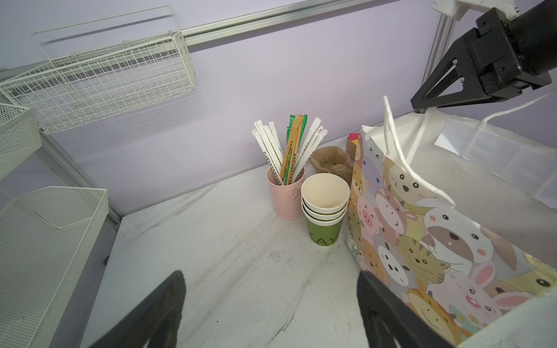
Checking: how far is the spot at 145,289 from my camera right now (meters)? around 0.436 m
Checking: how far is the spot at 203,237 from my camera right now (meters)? around 0.510 m
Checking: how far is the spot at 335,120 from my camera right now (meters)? around 0.720 m
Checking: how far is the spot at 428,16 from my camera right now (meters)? around 0.619 m
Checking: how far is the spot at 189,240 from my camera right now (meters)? around 0.512 m
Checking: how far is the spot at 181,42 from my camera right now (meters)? around 0.415 m
